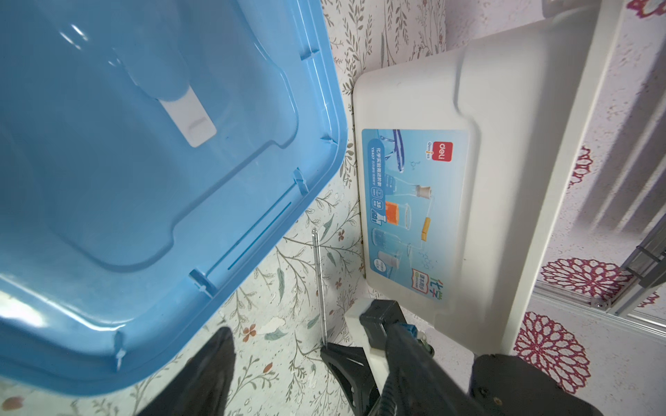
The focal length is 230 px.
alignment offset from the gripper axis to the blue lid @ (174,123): 7.4 cm left and 6.8 cm up
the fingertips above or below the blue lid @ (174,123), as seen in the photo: below
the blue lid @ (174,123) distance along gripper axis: 7.3 cm
